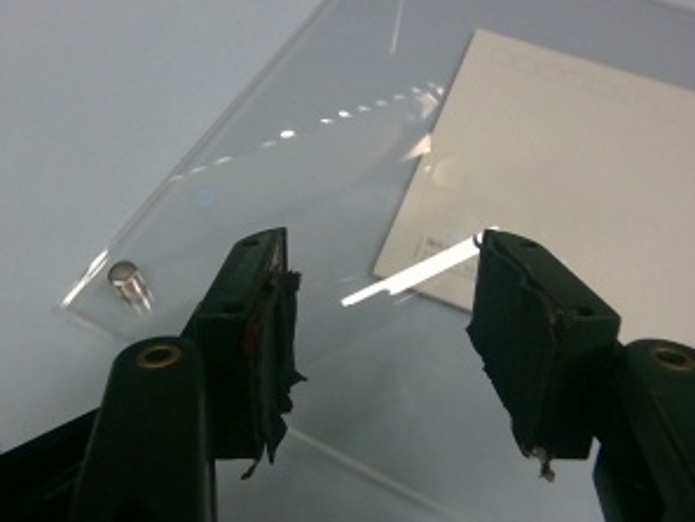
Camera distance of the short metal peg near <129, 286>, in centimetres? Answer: Its depth is about 14.9 centimetres.
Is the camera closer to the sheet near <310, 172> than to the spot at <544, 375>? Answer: No.
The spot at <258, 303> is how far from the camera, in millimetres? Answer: Estimated at 80 millimetres.
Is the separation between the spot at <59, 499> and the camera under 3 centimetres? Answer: No.
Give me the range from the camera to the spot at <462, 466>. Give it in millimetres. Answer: It's 132 millimetres away.
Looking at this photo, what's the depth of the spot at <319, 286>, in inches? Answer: The camera is 6.1 inches from the spot at <319, 286>.
